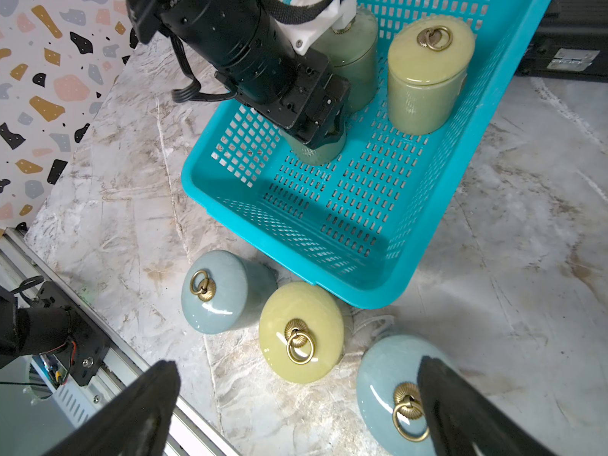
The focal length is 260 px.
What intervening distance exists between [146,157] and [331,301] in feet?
1.455

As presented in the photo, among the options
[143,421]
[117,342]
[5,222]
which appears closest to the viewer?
[143,421]

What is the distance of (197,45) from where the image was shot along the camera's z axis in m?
0.170

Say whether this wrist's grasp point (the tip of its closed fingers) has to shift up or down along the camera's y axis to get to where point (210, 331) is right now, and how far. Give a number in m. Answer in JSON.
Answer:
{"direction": "down", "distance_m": 0.047}

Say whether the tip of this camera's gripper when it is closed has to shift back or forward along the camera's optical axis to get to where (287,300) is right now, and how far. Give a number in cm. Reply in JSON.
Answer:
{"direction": "forward", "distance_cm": 13.9}

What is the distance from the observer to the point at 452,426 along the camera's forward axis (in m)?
0.081

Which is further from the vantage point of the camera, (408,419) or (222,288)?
(222,288)

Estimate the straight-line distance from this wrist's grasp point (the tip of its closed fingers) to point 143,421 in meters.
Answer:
0.051

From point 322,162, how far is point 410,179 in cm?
11.5

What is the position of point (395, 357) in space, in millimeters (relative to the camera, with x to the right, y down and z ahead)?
(69, 92, 198)

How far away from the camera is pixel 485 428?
65mm

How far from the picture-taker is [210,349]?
342 millimetres

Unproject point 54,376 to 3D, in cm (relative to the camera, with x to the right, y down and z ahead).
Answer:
(-38.6, 21.4, 38.8)

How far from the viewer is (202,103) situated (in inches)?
18.28

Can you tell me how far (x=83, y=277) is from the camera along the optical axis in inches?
17.43

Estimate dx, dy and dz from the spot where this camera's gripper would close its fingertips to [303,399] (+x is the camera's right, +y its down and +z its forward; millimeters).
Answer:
(0, 133, 199)

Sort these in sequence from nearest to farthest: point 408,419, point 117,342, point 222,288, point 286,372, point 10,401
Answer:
point 408,419 → point 286,372 → point 222,288 → point 117,342 → point 10,401

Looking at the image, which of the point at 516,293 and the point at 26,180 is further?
the point at 26,180

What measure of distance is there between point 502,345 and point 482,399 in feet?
0.794

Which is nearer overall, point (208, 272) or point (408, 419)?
point (408, 419)

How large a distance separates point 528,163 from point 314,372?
30.9cm

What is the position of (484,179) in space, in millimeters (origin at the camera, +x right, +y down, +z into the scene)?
(207, -53, 297)

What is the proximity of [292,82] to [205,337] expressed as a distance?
31.2 centimetres

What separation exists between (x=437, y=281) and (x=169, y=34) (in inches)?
12.60

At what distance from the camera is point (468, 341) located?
0.264 m

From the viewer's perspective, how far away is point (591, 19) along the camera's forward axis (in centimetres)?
24.9

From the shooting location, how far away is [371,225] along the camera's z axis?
0.319 m
